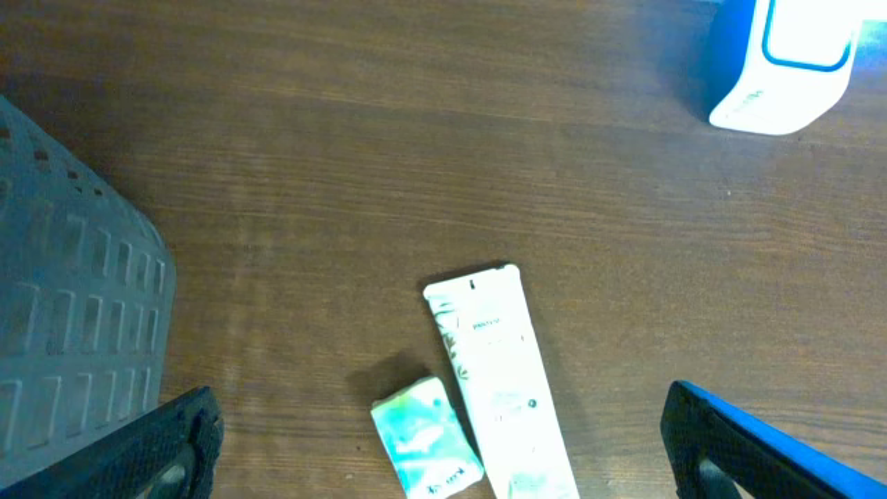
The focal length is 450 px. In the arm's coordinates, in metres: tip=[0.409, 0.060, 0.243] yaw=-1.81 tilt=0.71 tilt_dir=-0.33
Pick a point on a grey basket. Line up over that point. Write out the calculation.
Grey basket: at (88, 269)
Going straight down, the gripper lands at: (417, 378)
Gap right in the image ≈ -0.162 m
Gap up in the image ≈ 0.052 m
Image right, in the arm's axes = (cos(yaw), sin(yaw)) = (cos(-1.81), sin(-1.81)) = (-0.237, -0.972)
Image up, in the arm's axes = (-sin(yaw), cos(yaw)) = (0.972, -0.237)
Move = gap right * image right + gap up * image up = -0.162 * (-0.237, -0.972) + 0.052 * (0.972, -0.237) = (0.089, 0.145) m
New position = tip + move = (0.409, 0.060) + (0.089, 0.145) = (0.498, 0.205) m
Length of the move = sqrt(0.089^2 + 0.145^2) = 0.170 m
Lined up to begin with (within 0.02 m)? 0.170 >= 0.02, so no
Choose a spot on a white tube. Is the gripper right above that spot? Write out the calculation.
White tube: at (476, 302)
Going straight down, the gripper lands at: (417, 378)
Gap right in the image ≈ 0.041 m
Gap up in the image ≈ 0.054 m
Image right, in the arm's axes = (cos(yaw), sin(yaw)) = (cos(-1.81), sin(-1.81)) = (-0.237, -0.972)
Image up, in the arm's axes = (-sin(yaw), cos(yaw)) = (0.972, -0.237)
Move = gap right * image right + gap up * image up = 0.041 * (-0.237, -0.972) + 0.054 * (0.972, -0.237) = (0.043, -0.053) m
New position = tip + move = (0.409, 0.060) + (0.043, -0.053) = (0.452, 0.007) m
Length of the move = sqrt(0.043^2 + (-0.053)^2) = 0.068 m
Lined up (within 0.02 m)? 0.068 >= 0.02, so no
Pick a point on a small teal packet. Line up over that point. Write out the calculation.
Small teal packet: at (433, 456)
Going straight down, the gripper lands at: (417, 378)
Gap right in the image ≈ 0.011 m
Gap up in the image ≈ -0.051 m
Image right, in the arm's axes = (cos(yaw), sin(yaw)) = (cos(-1.81), sin(-1.81)) = (-0.237, -0.972)
Image up, in the arm's axes = (-sin(yaw), cos(yaw)) = (0.972, -0.237)
Move = gap right * image right + gap up * image up = 0.011 * (-0.237, -0.972) + (-0.051) * (0.972, -0.237) = (-0.052, 0.001) m
New position = tip + move = (0.409, 0.060) + (-0.052, 0.001) = (0.357, 0.061) m
Length of the move = sqrt((-0.052)^2 + 0.001^2) = 0.052 m
Lined up to begin with (within 0.02 m)? 0.052 >= 0.02, so no
